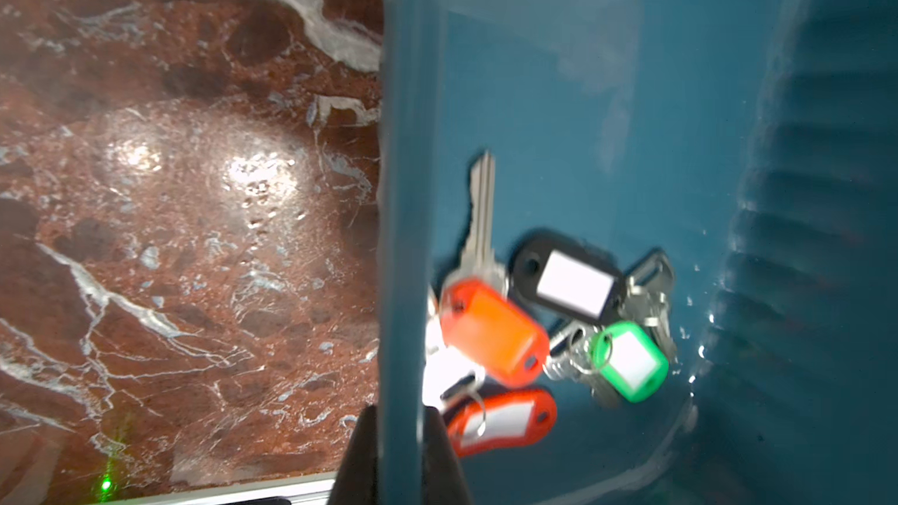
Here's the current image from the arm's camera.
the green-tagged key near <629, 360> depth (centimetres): 15.5
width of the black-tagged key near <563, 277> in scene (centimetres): 2.4
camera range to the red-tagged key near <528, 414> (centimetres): 15.2
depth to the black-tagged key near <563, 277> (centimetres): 13.5
